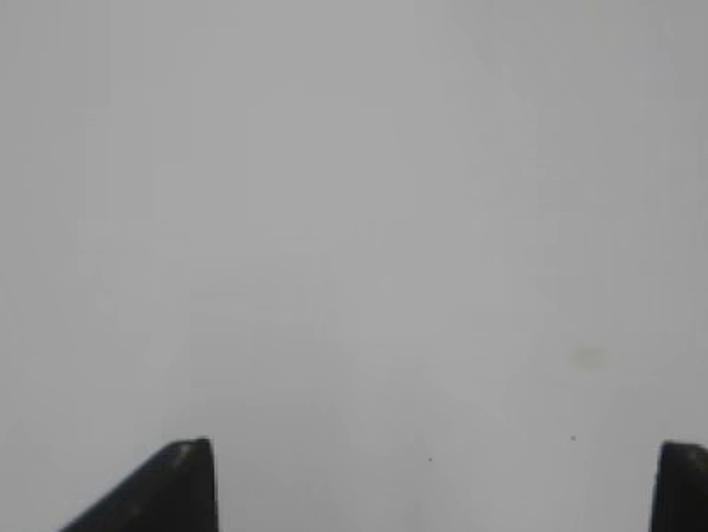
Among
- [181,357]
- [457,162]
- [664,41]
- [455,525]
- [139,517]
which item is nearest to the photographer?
[139,517]

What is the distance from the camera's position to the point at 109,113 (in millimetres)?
569

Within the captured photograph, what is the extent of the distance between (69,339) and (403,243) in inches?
7.02

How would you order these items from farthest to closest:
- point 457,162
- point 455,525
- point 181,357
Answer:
point 457,162, point 181,357, point 455,525

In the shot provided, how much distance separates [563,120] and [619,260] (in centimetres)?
12.1

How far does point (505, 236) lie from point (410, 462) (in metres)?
0.150

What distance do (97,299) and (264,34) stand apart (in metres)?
0.255

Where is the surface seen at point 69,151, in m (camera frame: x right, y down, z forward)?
(-0.172, -0.069, 0.543)

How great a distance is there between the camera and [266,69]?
594mm

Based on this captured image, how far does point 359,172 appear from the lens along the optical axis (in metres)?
0.518

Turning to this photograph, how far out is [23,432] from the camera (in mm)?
405

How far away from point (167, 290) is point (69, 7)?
304mm

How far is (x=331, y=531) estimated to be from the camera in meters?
0.363

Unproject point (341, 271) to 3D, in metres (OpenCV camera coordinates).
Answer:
(-0.007, 0.003, 0.465)

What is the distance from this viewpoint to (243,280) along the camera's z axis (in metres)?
0.464

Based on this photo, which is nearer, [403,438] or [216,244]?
[403,438]

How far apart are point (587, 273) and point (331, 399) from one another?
154 millimetres

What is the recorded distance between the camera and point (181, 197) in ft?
1.671

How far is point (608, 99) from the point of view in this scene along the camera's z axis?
554mm

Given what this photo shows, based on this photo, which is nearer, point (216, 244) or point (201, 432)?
point (201, 432)

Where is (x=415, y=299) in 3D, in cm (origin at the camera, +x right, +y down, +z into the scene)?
(3.2, 1.7, 44.9)

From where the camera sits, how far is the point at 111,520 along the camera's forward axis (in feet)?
0.307

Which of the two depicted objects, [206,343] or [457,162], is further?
[457,162]
